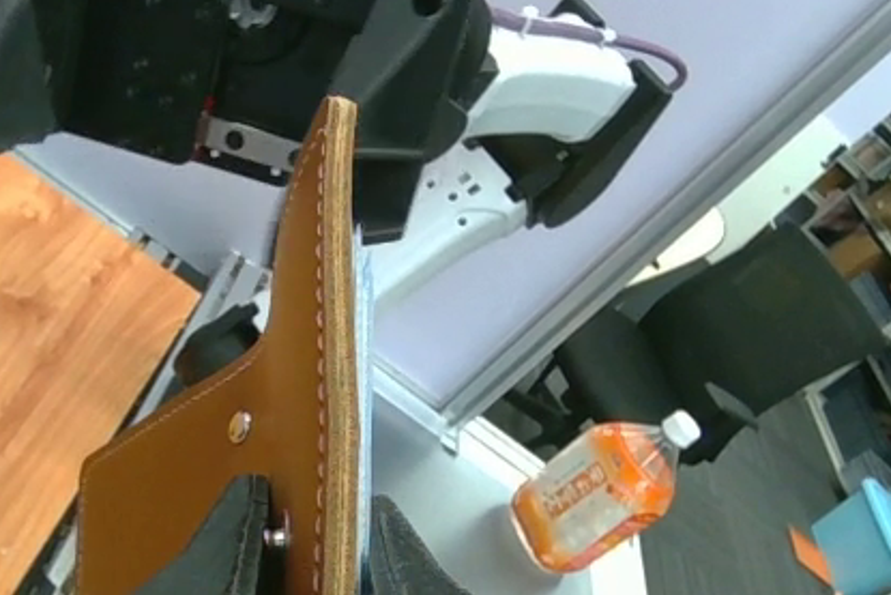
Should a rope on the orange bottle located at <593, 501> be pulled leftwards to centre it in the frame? yes
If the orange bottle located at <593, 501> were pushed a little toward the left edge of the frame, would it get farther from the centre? no
